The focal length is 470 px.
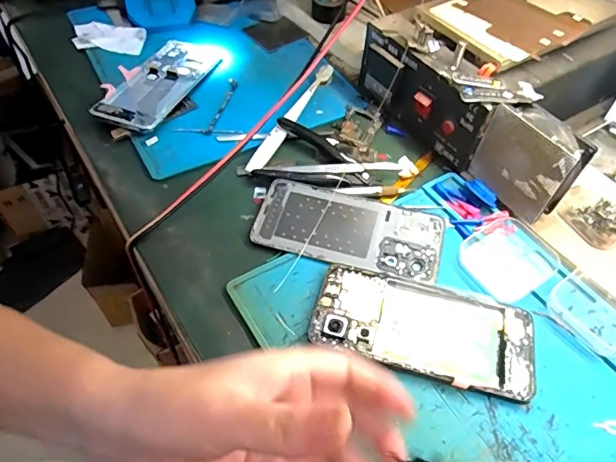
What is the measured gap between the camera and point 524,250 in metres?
0.397

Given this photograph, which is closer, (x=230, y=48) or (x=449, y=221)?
(x=449, y=221)

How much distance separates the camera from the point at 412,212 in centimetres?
41.5

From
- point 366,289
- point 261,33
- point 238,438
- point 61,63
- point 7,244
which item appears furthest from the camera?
point 7,244

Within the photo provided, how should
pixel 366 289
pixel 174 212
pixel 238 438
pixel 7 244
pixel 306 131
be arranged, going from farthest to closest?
pixel 7 244 > pixel 306 131 > pixel 174 212 > pixel 366 289 > pixel 238 438

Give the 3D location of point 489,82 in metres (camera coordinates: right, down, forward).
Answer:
(0.158, -0.130, 0.407)

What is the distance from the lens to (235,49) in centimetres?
57.6

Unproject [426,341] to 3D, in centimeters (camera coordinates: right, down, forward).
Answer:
(8.6, 8.1, 34.0)

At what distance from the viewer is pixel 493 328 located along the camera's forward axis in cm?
34.9

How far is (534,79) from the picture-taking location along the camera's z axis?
41.5 cm

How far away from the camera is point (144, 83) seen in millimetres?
527

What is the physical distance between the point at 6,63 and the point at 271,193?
0.784 metres

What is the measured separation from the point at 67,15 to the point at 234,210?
0.397m

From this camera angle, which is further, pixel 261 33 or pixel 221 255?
pixel 261 33

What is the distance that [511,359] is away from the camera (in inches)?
13.10

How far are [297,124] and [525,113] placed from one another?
8.39 inches

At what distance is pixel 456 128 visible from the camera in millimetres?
427

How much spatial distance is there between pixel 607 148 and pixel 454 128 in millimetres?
191

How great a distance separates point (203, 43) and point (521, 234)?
43.1 cm

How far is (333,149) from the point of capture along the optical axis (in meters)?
0.475

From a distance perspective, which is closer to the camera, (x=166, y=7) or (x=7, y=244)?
(x=166, y=7)

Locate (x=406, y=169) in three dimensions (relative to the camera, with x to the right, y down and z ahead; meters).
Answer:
(0.097, -0.061, 0.463)

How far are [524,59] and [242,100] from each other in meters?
0.286
